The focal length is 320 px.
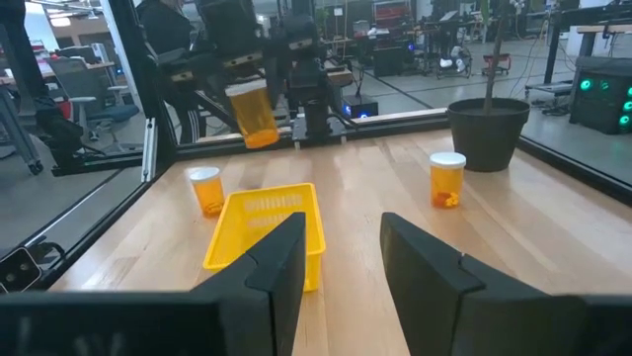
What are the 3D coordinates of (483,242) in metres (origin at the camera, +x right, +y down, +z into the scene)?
(0.190, 0.072, 0.363)

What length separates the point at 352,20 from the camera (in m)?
3.931

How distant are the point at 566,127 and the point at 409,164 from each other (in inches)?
139.38

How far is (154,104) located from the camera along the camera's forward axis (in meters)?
0.693

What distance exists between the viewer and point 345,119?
763mm

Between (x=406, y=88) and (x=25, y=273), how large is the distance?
4.113 meters

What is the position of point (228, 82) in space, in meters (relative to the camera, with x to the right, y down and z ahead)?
(-0.098, -0.108, 0.358)

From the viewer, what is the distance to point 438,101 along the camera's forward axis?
10.915 feet

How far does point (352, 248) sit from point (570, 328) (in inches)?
13.78

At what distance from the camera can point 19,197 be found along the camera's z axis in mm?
2478

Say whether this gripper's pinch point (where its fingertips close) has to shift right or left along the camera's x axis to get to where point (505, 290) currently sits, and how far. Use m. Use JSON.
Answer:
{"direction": "right", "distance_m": 0.024}

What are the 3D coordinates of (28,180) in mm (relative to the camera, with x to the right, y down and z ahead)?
(-2593, 13, 2858)

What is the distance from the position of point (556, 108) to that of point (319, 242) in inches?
167.12

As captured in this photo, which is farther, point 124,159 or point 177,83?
point 124,159

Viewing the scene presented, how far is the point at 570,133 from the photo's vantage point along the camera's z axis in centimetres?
304.1

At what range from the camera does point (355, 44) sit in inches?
158.69

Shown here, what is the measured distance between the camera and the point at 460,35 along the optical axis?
4272mm

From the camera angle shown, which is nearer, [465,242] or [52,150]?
[465,242]

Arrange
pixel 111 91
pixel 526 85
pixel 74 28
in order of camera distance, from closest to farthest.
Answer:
1. pixel 111 91
2. pixel 74 28
3. pixel 526 85

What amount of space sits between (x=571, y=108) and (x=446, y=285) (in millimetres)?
4226

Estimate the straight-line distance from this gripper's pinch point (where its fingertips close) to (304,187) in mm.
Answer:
294

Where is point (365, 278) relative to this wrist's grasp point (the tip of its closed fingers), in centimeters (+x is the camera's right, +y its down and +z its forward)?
(4.1, 8.4, 22.3)

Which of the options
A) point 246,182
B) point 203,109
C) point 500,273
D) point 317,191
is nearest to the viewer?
point 500,273

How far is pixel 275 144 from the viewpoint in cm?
74.7

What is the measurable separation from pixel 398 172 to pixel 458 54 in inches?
172.65

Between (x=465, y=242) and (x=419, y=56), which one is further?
(x=419, y=56)

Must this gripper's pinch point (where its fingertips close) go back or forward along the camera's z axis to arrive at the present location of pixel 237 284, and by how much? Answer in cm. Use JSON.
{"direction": "back", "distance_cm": 4.8}
